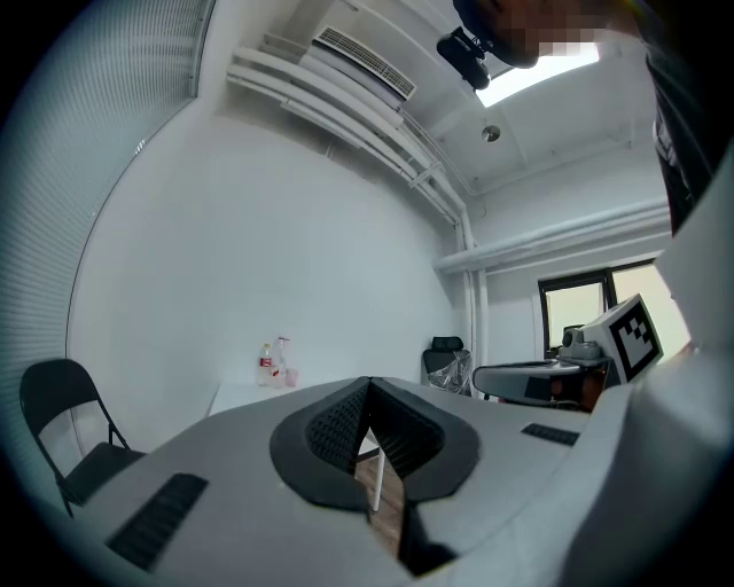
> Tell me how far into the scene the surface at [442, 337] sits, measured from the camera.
1.94 m
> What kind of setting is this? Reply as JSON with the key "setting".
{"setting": "indoor room with white walls"}
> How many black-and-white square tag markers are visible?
One
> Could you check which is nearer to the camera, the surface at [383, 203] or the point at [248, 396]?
The point at [248, 396]
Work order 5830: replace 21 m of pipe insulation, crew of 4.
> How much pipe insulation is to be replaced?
The work order calls for 21 m of pipe insulation to be replaced.
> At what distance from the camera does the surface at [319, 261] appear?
1.26 m
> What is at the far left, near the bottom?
A black folding chair
